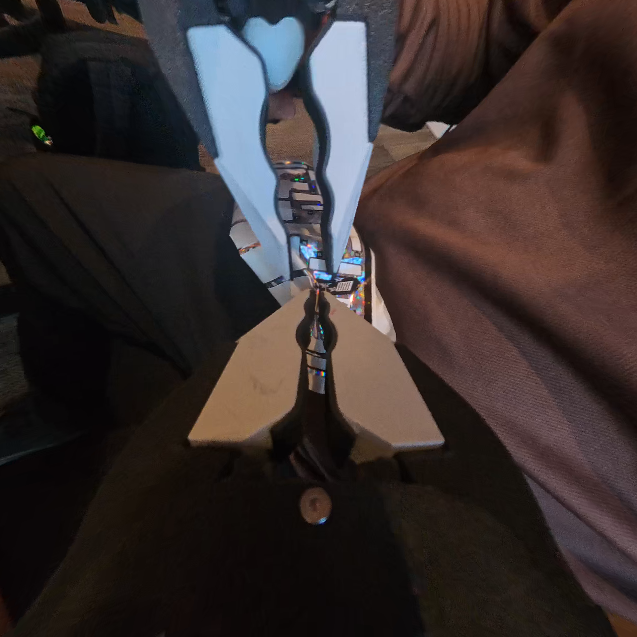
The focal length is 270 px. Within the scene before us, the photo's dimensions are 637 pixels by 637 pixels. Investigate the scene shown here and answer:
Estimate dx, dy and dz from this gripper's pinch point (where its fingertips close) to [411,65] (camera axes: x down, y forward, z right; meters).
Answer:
(-0.210, 0.085, 0.083)

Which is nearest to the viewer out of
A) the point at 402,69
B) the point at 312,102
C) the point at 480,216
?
the point at 312,102

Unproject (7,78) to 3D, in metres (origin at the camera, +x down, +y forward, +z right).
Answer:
(-0.768, 0.856, -0.995)

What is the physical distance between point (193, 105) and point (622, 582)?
271 mm

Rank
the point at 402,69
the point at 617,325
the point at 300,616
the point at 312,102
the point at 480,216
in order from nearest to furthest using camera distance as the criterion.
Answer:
1. the point at 300,616
2. the point at 617,325
3. the point at 312,102
4. the point at 480,216
5. the point at 402,69

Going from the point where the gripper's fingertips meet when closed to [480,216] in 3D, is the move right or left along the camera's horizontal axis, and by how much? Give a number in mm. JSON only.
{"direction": "right", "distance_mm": 84}

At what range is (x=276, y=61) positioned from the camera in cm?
12.4

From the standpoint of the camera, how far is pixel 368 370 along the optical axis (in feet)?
0.276

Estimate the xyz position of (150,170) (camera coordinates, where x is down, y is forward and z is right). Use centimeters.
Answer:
(-15.7, 28.3, -17.8)

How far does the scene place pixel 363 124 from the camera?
118 mm

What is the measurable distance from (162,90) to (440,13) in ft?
1.952

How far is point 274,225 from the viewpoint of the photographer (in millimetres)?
128

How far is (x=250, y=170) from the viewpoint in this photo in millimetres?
117

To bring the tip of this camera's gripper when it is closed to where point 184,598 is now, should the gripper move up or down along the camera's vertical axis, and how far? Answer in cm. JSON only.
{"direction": "down", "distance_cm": 5.6}

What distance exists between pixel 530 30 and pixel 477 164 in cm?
17.6

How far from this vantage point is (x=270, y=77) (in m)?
0.128

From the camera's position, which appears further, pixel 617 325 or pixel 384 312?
pixel 384 312

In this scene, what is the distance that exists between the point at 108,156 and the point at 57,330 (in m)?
0.457

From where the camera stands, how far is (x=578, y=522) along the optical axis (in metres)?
0.114

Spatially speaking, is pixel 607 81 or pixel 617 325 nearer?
pixel 617 325

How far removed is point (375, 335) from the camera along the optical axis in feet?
0.324

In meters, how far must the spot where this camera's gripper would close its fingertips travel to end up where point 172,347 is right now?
0.178

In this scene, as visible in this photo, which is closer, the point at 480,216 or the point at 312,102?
the point at 312,102

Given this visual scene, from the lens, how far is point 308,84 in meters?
0.109

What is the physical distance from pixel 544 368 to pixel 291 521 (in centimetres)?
11.9

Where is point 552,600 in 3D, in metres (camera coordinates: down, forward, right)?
(0.042, 0.040, 0.035)

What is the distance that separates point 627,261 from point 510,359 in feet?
0.182
